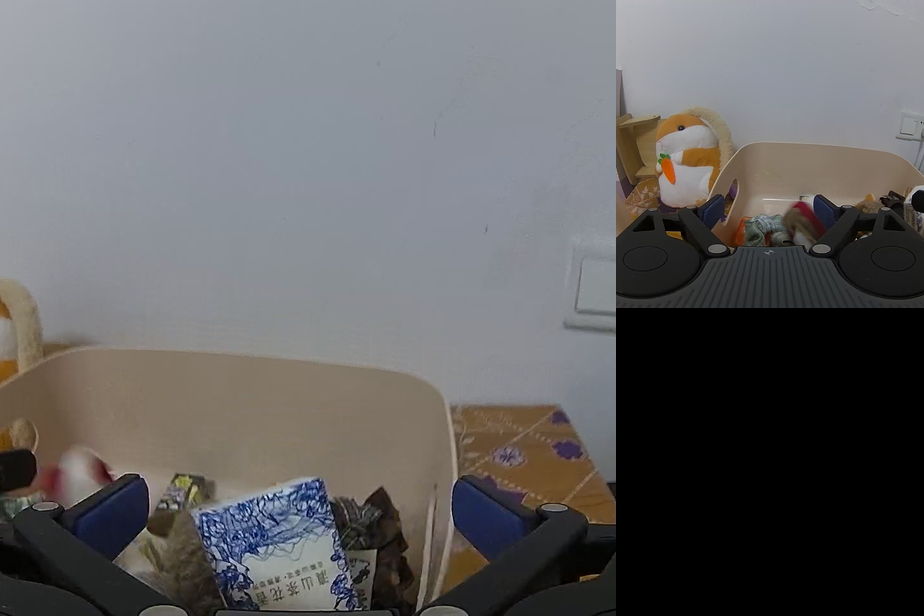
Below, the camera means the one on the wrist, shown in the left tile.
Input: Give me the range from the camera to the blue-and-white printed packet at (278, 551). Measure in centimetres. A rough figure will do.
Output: roughly 15 cm
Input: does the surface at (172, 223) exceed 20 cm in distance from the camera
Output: yes
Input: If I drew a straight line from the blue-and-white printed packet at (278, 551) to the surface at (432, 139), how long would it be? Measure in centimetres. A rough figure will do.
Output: roughly 36 cm
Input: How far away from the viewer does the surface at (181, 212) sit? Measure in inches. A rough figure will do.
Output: roughly 17 in
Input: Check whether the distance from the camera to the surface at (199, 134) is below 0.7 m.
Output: yes
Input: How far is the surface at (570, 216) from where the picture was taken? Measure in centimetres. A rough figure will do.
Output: roughly 40 cm
